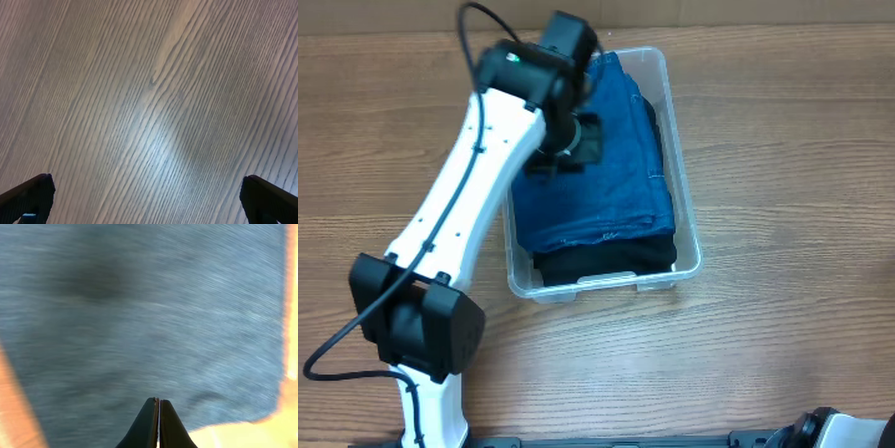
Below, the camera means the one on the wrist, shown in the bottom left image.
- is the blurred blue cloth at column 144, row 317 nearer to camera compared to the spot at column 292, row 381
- Yes.
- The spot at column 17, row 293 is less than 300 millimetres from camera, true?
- Yes.
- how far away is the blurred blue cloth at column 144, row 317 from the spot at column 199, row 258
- Around 5.6 centimetres.
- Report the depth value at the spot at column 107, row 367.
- Around 15.3 centimetres.
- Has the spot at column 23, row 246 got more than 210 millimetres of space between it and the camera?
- No.
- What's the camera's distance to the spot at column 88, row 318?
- Around 14.0 centimetres.
